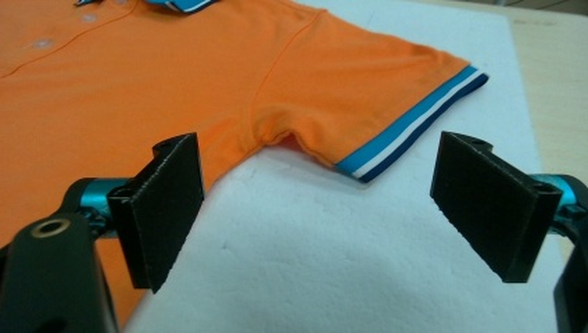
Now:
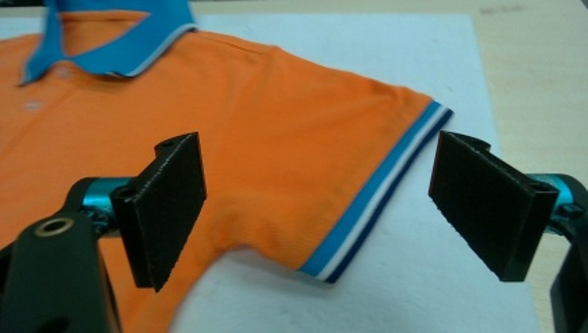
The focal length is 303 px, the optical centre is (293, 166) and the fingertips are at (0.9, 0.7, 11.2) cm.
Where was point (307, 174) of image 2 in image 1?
[348, 100]
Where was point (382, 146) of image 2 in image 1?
[420, 91]
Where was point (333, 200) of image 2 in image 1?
[373, 120]
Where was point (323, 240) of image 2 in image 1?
[363, 146]
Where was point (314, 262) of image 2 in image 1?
[353, 161]
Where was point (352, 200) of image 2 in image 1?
[391, 124]
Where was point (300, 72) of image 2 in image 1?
[345, 30]
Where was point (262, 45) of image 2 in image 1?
[311, 7]
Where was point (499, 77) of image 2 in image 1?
[529, 70]
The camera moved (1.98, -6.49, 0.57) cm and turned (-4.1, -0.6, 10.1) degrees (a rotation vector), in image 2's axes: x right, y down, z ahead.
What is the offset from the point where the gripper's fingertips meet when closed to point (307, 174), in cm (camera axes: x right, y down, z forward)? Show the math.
In image 1: (348, 100)
Lens distortion: small
Corrected for the turn = (348, 100) rotated by (4.1, 0.6, -10.1) degrees = (338, 68)
Disparity in y = 68 - 174 = -106 px
Pixels from centre = 68 - 166 = -98 px
Depth = (focal length * move down - pixels from centre * move ahead) / disparity = (303 * (-6.49) - (-98) * 0.57) / (-106) = (-1966.47 - (-55.86)) / (-106) = -1910.61 / (-106) = 18.0 cm
Right of the camera = (x - centre x) * depth / focal length = (307 - 293) * 18.0 / 303 = 0.8 cm
Down from the camera = (y - centre y) * depth / focal length = (174 - 166) * 18.0 / 303 = 0.5 cm
From the fingertips = (right, down, depth) - fingertips = (0.8, 0.5, 18.0) - (0.9, 0.7, 11.2) = (-0.1, -0.2, 6.8) cm
Between the fingers? no
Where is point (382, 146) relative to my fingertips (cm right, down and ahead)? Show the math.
In image 1: (420, 91)
Lens distortion: small
Corrected for the turn = (420, 91) rotated by (4.1, 0.6, -10.1) degrees = (409, 45)
Disparity in y = 45 - 146 = -101 px
Pixels from centre = 45 - 166 = -121 px
Depth = (focal length * move down - pixels from centre * move ahead) / disparity = (303 * (-6.49) - (-121) * 0.57) / (-101) = (-1966.47 - (-68.97)) / (-101) = -1897.5 / (-101) = 18.8 cm
Right of the camera = (x - centre x) * depth / focal length = (382 - 293) * 18.8 / 303 = 5.5 cm
Down from the camera = (y - centre y) * depth / focal length = (146 - 166) * 18.8 / 303 = -1.2 cm
From the fingertips = (right, down, depth) - fingertips = (5.5, -1.2, 18.8) - (0.9, 0.7, 11.2) = (4.6, -1.9, 7.6) cm
Between the fingers? no
